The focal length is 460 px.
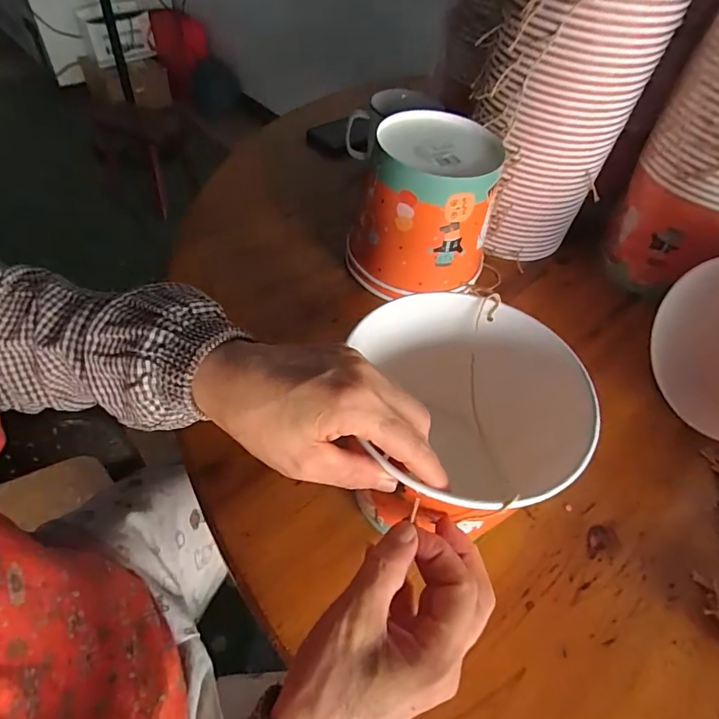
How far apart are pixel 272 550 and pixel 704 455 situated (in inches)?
15.85

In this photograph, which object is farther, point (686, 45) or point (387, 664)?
point (686, 45)

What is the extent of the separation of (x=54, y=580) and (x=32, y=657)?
43mm

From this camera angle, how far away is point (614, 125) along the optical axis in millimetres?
486

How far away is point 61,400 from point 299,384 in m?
0.191

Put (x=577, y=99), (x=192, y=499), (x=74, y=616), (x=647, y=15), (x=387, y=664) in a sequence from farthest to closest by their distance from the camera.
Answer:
(x=192, y=499), (x=577, y=99), (x=647, y=15), (x=74, y=616), (x=387, y=664)

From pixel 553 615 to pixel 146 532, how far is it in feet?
1.389

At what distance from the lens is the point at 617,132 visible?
19.36 inches

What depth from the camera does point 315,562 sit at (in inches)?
13.46

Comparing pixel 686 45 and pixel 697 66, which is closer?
pixel 697 66

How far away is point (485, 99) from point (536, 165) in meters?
0.090

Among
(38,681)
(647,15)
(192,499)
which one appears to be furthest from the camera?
(192,499)

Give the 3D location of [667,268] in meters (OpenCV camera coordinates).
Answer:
(0.357, -0.106, 0.532)

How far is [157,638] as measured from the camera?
391mm

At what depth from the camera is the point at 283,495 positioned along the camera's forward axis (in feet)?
1.213

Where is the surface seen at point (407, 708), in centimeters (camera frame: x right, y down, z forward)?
(2.1, 15.3, 20.2)

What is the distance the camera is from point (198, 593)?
53.9cm

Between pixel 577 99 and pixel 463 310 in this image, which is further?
pixel 577 99

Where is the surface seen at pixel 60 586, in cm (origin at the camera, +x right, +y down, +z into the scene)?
(-19.4, 14.8, 29.9)

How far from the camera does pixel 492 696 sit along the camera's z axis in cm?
30.0

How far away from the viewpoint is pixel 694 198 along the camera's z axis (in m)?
0.471

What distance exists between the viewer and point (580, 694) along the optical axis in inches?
12.03

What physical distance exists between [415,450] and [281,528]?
17.6 cm
